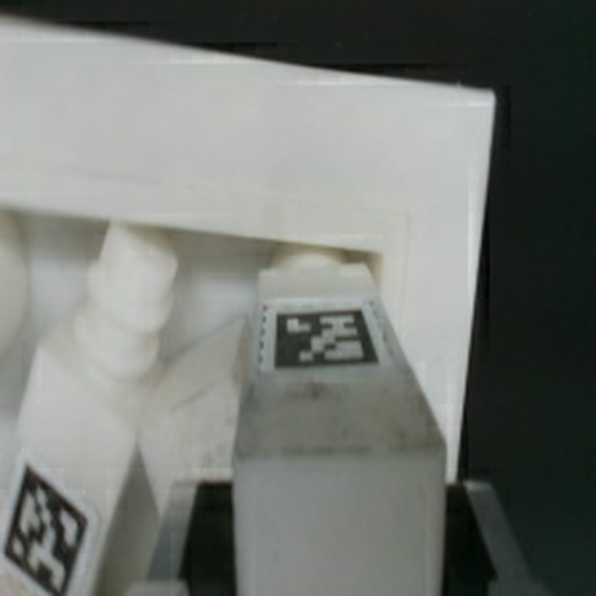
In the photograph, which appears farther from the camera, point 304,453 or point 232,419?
point 232,419

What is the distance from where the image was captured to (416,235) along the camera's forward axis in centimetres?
11.9

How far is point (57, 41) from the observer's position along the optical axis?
0.109 metres

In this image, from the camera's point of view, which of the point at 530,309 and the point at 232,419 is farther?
the point at 530,309

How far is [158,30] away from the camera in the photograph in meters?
0.136

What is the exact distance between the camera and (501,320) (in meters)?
0.152

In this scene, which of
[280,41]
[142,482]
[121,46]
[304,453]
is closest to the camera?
[304,453]

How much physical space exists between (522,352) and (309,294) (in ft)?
0.323

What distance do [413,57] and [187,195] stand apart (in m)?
0.077

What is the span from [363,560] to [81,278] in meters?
0.124

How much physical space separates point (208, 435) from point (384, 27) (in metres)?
0.091

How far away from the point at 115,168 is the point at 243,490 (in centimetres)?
7.7

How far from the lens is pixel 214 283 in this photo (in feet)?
0.483

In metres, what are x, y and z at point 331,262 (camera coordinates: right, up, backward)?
(0.008, 0.005, -0.123)

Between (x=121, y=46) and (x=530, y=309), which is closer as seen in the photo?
(x=121, y=46)

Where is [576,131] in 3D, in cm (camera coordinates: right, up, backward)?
(9.3, 3.1, -14.2)

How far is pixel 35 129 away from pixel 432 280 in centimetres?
11.2

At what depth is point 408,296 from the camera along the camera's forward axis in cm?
12.2

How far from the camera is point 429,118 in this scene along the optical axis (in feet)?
0.375

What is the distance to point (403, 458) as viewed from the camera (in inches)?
2.39

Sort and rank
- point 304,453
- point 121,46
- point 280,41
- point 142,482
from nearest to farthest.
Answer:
point 304,453, point 121,46, point 280,41, point 142,482

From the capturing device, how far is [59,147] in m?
0.114

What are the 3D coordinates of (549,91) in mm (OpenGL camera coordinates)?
(82, 38, -140)
